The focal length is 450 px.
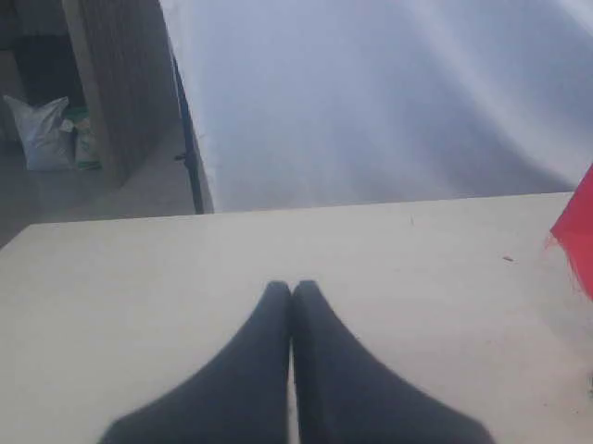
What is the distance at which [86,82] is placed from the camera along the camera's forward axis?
8.172 feet

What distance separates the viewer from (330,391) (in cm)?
6.6

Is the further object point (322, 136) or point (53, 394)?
point (322, 136)

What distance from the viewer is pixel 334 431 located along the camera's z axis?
5.3cm

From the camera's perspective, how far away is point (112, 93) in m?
2.675

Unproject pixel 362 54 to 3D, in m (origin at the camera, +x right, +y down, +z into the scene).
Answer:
(0.151, -0.329, 1.018)

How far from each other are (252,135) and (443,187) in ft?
1.656

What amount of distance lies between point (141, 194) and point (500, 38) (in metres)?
2.020

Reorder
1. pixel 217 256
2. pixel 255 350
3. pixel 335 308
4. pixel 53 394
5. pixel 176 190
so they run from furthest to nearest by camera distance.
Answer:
pixel 176 190, pixel 217 256, pixel 335 308, pixel 53 394, pixel 255 350

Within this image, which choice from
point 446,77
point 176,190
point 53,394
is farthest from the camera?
point 176,190

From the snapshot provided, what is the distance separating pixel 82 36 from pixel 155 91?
0.860 m

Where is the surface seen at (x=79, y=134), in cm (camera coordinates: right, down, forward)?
(-131.2, -40.9, 280.0)

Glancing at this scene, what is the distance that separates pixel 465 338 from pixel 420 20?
2.581 feet

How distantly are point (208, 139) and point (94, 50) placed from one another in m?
1.826

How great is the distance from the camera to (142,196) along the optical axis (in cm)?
250.8

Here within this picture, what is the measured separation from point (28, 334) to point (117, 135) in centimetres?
242.7

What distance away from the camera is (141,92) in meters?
3.034

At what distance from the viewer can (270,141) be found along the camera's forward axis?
3.532 feet

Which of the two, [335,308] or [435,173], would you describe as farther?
[435,173]

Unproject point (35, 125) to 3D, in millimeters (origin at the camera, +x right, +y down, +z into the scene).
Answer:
(-1567, -463, 2787)

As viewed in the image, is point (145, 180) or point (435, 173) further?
point (145, 180)

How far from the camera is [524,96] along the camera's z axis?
43.14 inches

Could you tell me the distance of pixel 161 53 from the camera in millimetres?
3409
